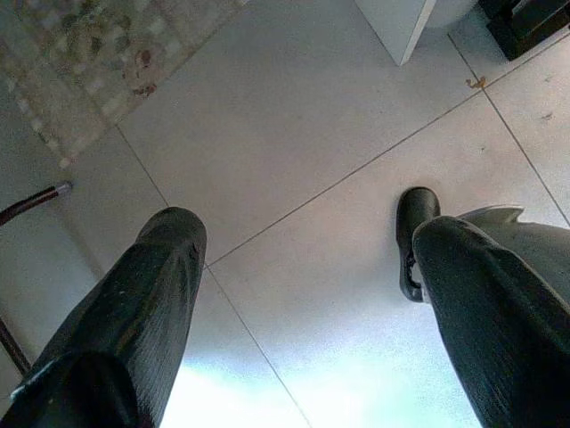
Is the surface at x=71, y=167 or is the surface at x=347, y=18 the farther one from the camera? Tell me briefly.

The surface at x=71, y=167, by depth.

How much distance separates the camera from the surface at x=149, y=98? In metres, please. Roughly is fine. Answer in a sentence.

The surface at x=149, y=98 sits about 0.70 m away.

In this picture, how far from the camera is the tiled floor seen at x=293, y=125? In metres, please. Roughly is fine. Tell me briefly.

About 0.64 m.

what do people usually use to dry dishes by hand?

A dish towel

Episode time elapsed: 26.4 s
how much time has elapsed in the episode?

26.4 s

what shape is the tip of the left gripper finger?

Rounded

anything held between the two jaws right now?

No, the space between the jaws is empty.

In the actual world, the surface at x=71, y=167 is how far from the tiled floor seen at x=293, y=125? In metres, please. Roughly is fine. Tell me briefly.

About 0.49 m apart.

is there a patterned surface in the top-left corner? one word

Yes

